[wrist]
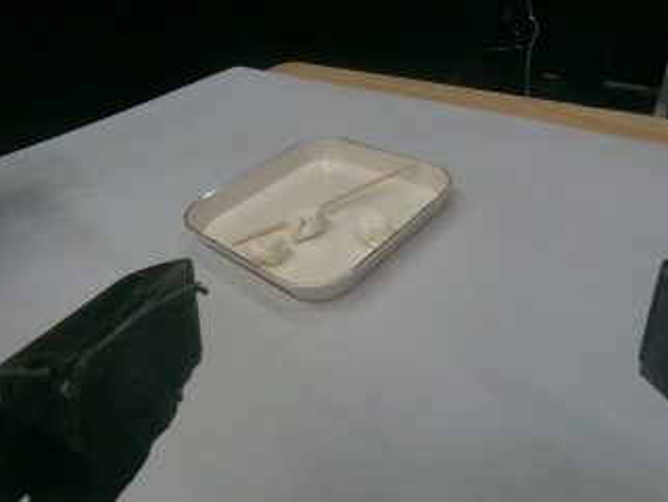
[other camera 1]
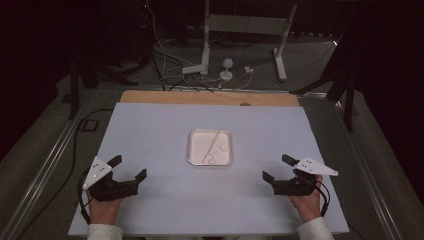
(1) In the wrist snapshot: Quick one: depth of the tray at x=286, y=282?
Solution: 25.4 cm
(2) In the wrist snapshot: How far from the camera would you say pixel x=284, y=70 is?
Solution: 70.5 cm
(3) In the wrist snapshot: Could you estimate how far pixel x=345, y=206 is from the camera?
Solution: 33.5 cm
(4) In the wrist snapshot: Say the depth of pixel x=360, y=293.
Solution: 26.3 cm
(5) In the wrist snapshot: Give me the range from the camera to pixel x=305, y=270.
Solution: 28.4 cm
